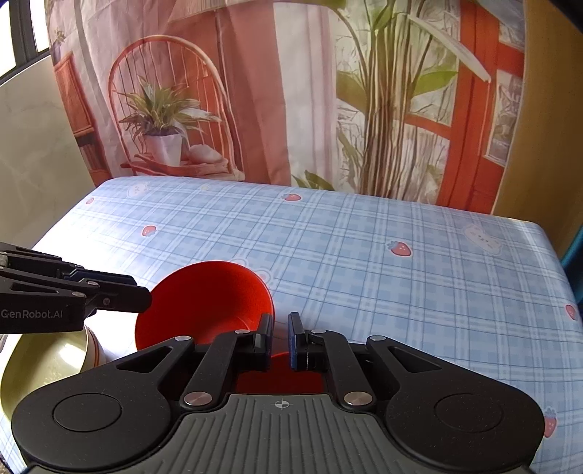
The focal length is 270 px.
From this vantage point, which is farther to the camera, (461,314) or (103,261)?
(103,261)

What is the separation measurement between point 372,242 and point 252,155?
345mm

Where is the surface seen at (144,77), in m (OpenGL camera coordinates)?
(-0.317, 0.418, -0.484)

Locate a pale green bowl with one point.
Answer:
[47,361]

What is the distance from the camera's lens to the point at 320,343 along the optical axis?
9.7 centimetres

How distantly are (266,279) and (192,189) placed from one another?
27.3cm

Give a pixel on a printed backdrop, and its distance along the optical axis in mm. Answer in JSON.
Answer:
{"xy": [292, 91], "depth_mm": 415}

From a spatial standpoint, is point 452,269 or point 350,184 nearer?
point 452,269

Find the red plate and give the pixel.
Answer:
(281, 379)

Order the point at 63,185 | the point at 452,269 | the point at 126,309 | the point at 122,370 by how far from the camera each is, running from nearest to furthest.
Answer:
the point at 122,370 → the point at 126,309 → the point at 452,269 → the point at 63,185

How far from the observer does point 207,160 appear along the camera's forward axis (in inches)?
23.59

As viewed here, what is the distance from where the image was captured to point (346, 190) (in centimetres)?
51.3

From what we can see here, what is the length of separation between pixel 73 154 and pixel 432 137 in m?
1.261

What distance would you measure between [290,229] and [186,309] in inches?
7.12

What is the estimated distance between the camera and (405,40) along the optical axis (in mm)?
270

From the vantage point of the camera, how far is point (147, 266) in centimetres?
33.9

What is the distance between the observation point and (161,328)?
8.17 inches

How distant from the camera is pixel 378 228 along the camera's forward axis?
13.70 inches

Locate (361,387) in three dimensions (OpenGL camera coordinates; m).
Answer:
(0.020, -0.033, -0.060)

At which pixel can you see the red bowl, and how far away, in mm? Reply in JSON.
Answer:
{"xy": [208, 303], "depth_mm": 249}

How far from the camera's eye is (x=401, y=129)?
377mm
